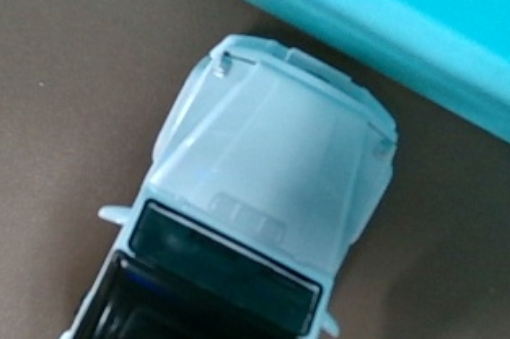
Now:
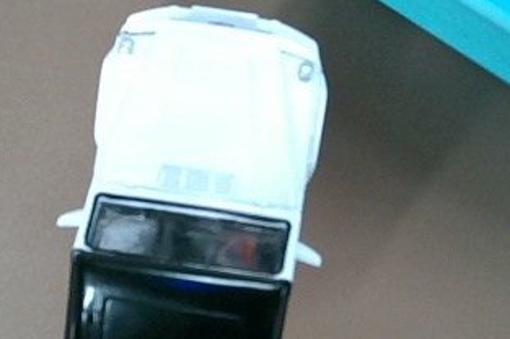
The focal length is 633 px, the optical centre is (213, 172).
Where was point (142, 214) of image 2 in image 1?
moved
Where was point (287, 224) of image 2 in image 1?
moved
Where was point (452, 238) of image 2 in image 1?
out of view
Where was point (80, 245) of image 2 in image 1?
moved
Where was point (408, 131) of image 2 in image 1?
hidden
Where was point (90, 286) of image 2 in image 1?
moved
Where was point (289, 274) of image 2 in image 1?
moved
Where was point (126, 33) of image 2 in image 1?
moved
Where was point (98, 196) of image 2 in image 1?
moved
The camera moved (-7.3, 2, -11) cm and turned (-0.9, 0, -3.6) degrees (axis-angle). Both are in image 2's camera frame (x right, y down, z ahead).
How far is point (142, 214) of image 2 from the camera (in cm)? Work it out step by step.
In image 1: it moved, so can't triangulate
Depth by eye ~ 12.5 cm
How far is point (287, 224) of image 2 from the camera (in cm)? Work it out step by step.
In image 1: it moved, so can't triangulate
Depth by eye ~ 12.7 cm
